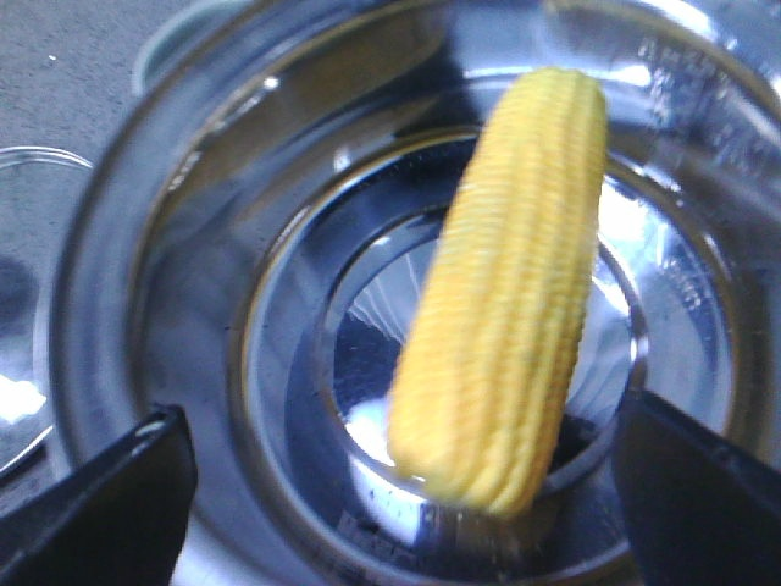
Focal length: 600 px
At what distance from the camera does the corn near x=489, y=354 appear (centimetres)? Leave out the unit. 15.8
Looking at the picture, what's the actual width of the corn near x=489, y=354 (centimetres)? Leave out the unit. 4.5
